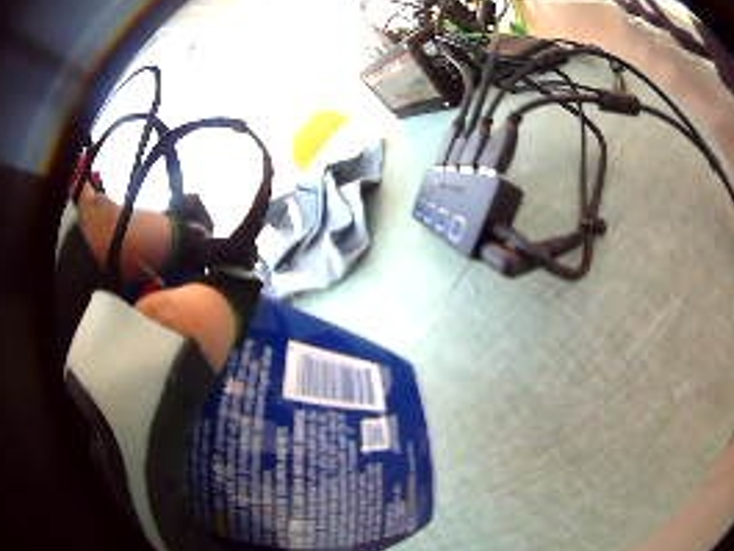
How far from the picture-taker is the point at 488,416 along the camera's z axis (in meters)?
0.092

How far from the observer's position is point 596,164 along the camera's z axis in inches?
3.10

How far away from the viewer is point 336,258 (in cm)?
21.1

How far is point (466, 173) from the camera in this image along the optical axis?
0.344 feet

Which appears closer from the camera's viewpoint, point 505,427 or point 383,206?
point 505,427

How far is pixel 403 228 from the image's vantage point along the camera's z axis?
7.71 inches

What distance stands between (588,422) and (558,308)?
0.062 m

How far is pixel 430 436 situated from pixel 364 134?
1.552ft

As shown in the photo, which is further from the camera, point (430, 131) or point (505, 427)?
point (430, 131)

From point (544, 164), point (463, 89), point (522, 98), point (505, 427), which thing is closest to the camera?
point (505, 427)

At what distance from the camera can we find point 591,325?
6.8 centimetres

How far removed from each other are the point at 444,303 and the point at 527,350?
0.061m

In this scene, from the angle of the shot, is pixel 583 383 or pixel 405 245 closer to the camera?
pixel 583 383

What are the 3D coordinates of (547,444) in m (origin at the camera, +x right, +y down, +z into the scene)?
(0.080, 0.084, 0.063)

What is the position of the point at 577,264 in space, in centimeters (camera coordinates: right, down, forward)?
(10.5, -0.6, 8.0)

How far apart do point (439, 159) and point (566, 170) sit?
3.56 inches

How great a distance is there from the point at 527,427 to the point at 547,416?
11mm

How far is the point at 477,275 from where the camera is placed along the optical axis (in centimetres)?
12.7

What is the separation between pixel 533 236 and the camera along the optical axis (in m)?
0.103

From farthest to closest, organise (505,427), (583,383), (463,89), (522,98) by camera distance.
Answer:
(463,89) → (522,98) → (505,427) → (583,383)

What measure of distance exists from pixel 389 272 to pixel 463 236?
0.312 ft

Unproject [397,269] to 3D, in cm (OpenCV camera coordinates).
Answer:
(2.4, -0.4, 18.2)

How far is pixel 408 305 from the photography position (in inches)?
6.32
